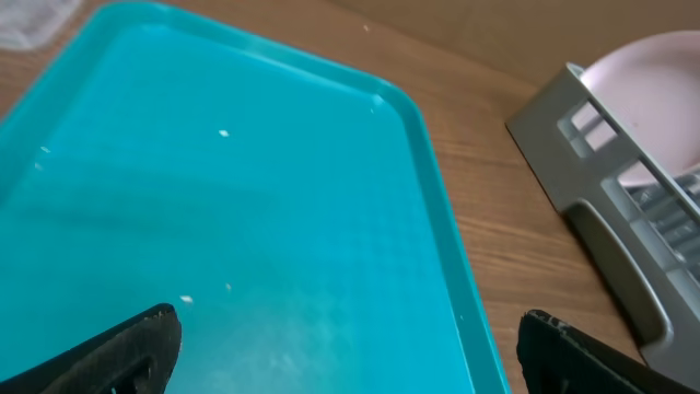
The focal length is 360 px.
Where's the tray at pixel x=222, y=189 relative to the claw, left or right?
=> left
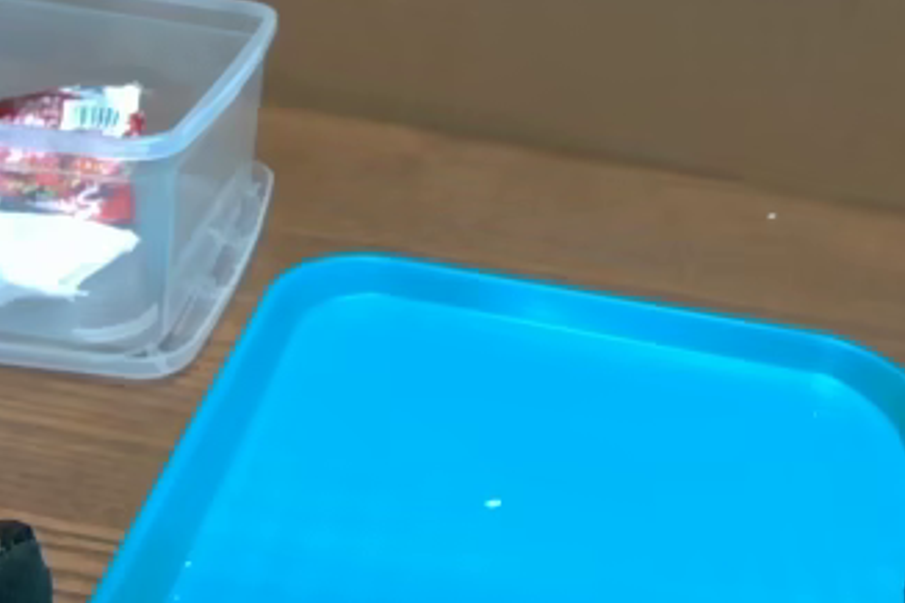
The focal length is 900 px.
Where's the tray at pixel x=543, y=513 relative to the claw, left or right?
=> right
